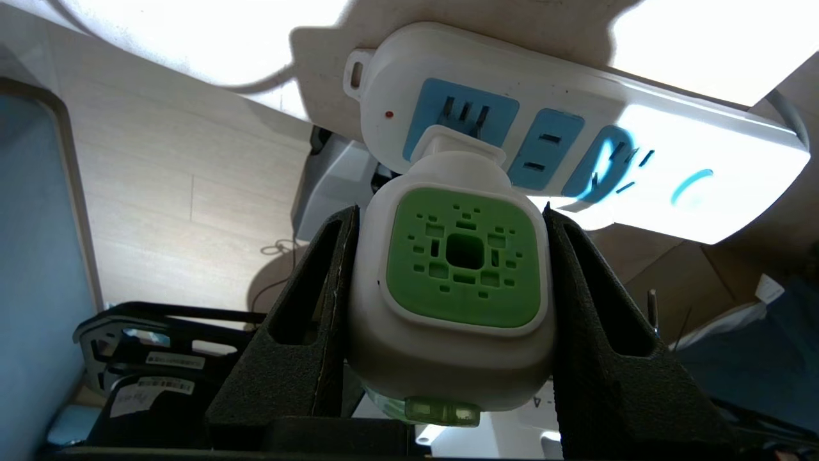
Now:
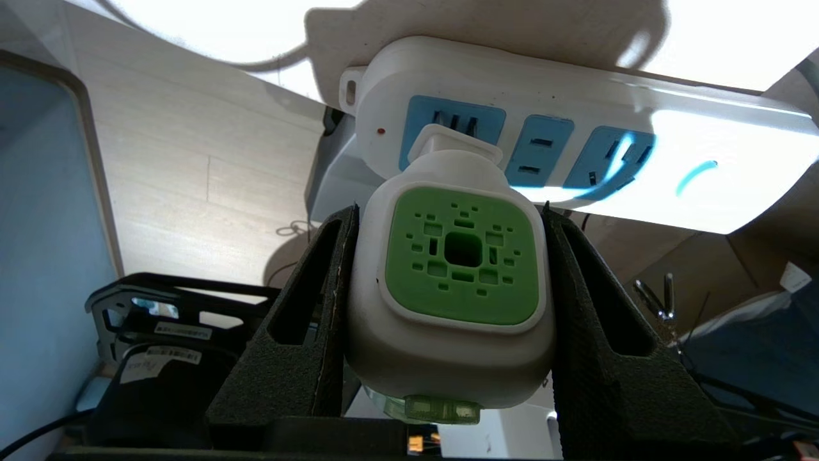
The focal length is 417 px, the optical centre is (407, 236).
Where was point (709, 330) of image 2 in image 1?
[691, 342]
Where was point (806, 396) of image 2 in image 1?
[784, 405]
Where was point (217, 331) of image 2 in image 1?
[210, 360]
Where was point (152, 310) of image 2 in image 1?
[143, 339]
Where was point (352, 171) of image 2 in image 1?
[337, 191]
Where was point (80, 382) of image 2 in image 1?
[52, 410]
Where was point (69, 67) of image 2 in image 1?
[49, 86]
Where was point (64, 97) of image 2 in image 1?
[43, 116]
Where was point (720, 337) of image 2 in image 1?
[701, 349]
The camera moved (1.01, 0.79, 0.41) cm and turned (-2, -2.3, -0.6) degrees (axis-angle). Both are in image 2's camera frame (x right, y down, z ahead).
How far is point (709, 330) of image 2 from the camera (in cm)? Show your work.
Same point in image 1: (691, 342)
Lens distortion: small
Corrected for the turn = (691, 342) rotated by (2, 2.3, 0.6) degrees = (713, 333)
Parallax in x = 713 − 709 = 4 px, too small to triangulate
Depth ≈ 103.8 cm
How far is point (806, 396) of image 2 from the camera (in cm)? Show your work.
Same point in image 1: (784, 405)
Lens distortion: too large to triangulate
Depth ≈ 86.7 cm
